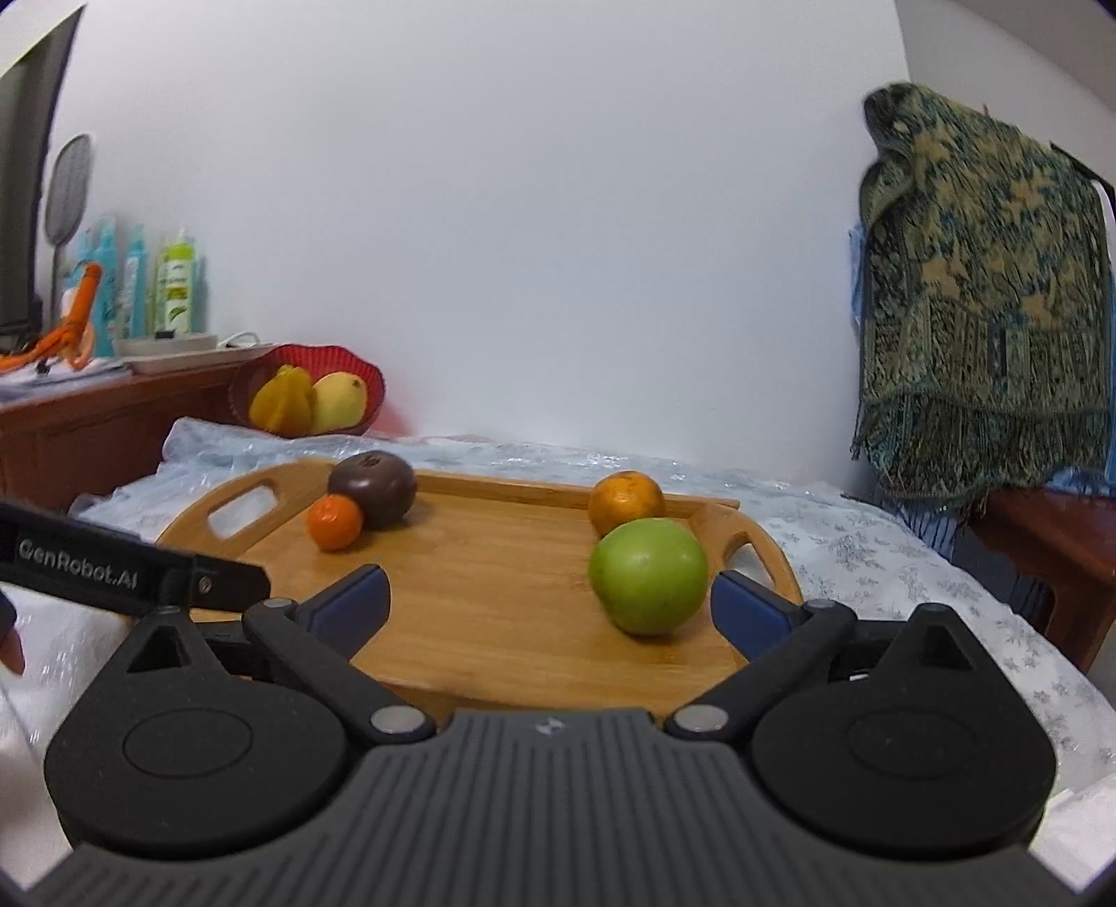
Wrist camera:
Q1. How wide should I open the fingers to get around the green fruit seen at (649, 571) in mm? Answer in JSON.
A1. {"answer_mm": 55}

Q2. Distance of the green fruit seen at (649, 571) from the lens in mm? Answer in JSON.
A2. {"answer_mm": 231}

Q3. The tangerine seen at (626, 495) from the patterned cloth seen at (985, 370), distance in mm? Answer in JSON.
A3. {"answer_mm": 642}

